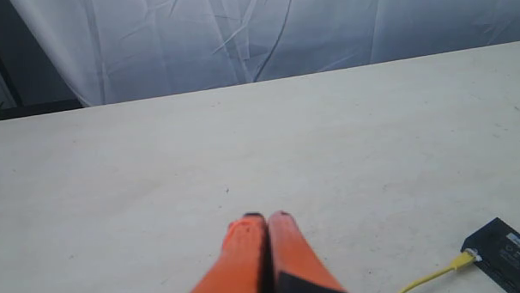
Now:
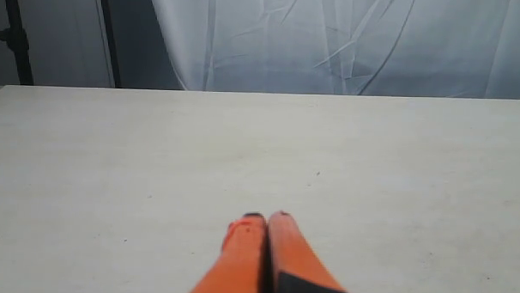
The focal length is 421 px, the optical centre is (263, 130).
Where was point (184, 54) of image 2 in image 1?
[73, 65]
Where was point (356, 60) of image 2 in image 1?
[251, 42]
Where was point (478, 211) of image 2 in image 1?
[362, 202]
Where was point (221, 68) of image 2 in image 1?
[117, 71]
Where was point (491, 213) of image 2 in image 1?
[372, 202]
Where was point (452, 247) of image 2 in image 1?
[342, 247]
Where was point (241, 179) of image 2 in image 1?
[156, 213]
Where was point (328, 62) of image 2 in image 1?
[224, 47]
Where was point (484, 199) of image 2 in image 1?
[367, 188]
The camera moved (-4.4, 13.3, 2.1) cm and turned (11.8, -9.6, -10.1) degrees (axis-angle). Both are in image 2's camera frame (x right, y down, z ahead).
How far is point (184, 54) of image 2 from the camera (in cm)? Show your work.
Same point in image 1: (73, 65)
Lens distortion: small
Corrected for the turn = (73, 65) rotated by (-11.8, 9.6, 10.1) degrees = (161, 129)
Parallax in y = 129 − 54 = 75 px
Pixels from centre = 129 − 130 = -1 px
Depth = (focal length × move down − pixels from centre × move ahead) / parallax = (421 × 13.3 − (-1) × 2.1) / 75 = (5599.3 − (-2.1)) / 75 = 5601.4 / 75 = 74.7 cm
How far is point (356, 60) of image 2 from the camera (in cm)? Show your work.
Same point in image 1: (251, 42)
Lens distortion: small
Corrected for the turn = (251, 42) rotated by (-11.8, 9.6, 10.1) degrees = (329, 135)
Parallax in y = 135 − 60 = 75 px
Pixels from centre = 135 − 130 = 5 px
Depth = (focal length × move down − pixels from centre × move ahead) / parallax = (421 × 13.3 − 5 × 2.1) / 75 = (5599.3 − 10.5) / 75 = 5588.8 / 75 = 74.5 cm
